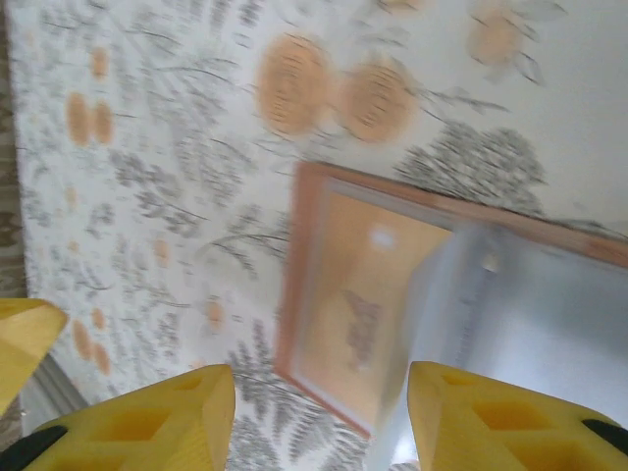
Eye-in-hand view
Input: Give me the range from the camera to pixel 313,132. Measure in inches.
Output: 6.2 in
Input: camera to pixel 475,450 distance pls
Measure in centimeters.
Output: 5.7 cm
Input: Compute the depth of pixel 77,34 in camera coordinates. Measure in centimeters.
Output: 27.0 cm
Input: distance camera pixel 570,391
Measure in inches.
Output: 4.5 in
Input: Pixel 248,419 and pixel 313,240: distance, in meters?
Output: 0.119 m
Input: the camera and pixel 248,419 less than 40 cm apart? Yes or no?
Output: yes
